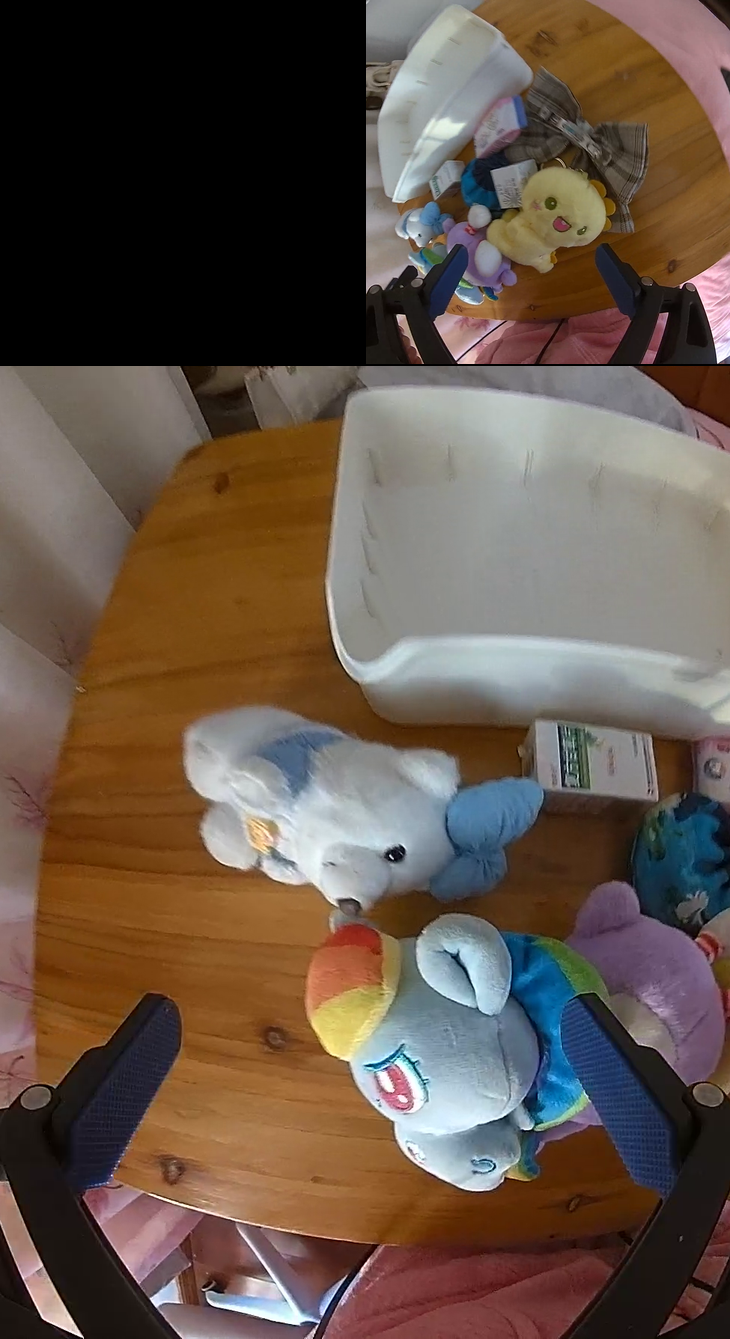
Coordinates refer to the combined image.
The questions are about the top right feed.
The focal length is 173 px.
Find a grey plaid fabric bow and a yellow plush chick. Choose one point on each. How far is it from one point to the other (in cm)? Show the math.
Grey plaid fabric bow: pixel (599, 143), depth ≈ 13.9 cm
Yellow plush chick: pixel (557, 215), depth ≈ 12.5 cm
Offset across the image ≈ 7.4 cm
Depth offset = 13.9 − 12.5 = 1.4 cm
Straight-line distance = √(offset across the image² + depth offset²) = √(7.4² + 1.4²) = 7.5 cm
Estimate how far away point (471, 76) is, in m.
0.12
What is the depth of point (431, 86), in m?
0.27
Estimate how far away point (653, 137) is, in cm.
13.6
